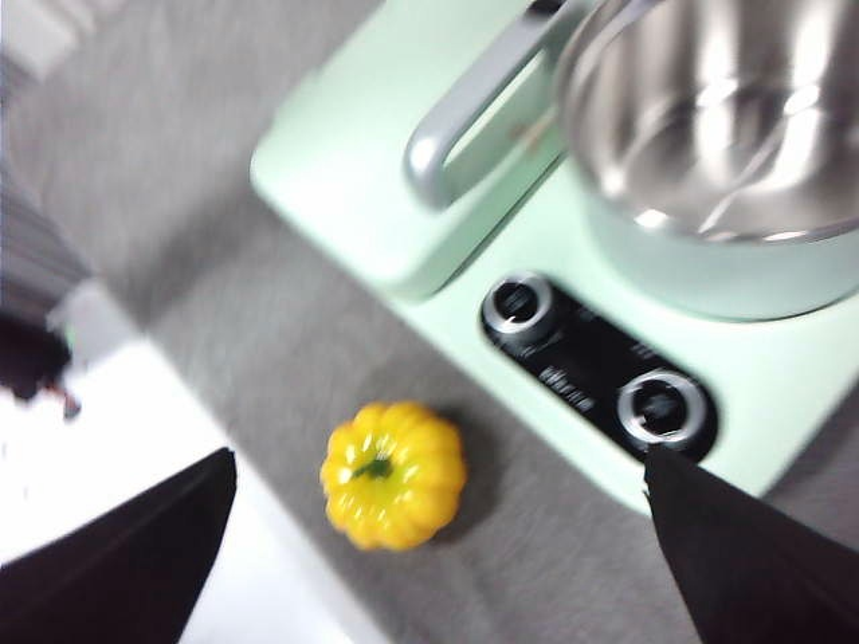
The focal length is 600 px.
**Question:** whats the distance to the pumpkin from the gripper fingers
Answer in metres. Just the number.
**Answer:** 0.204

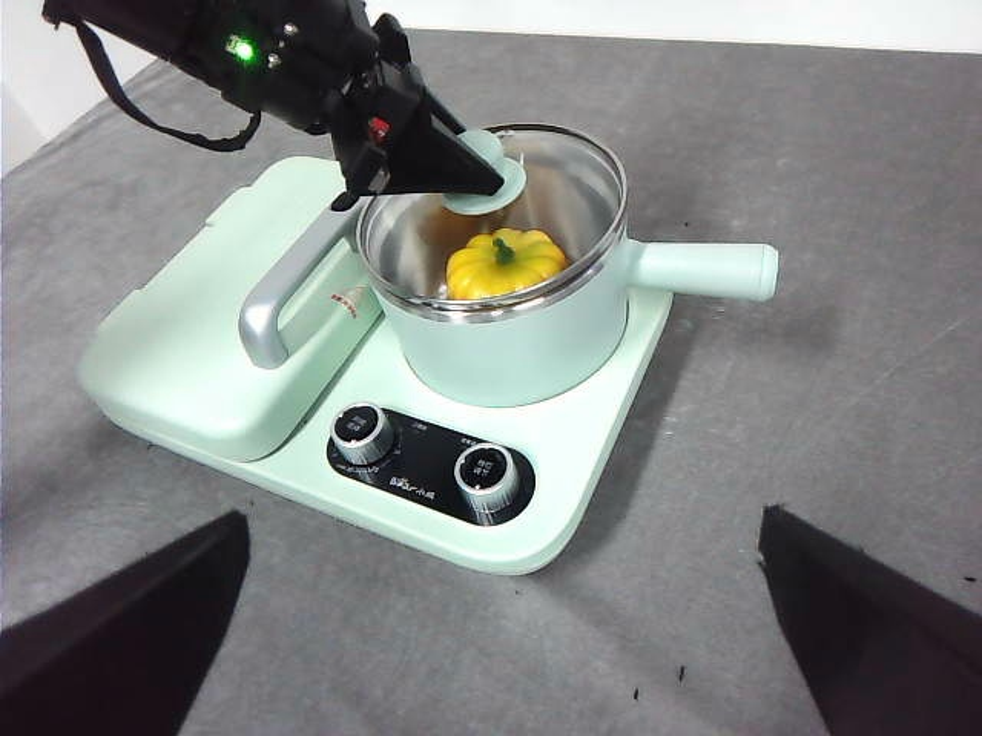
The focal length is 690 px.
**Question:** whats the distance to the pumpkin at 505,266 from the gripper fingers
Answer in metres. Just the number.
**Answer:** 0.315

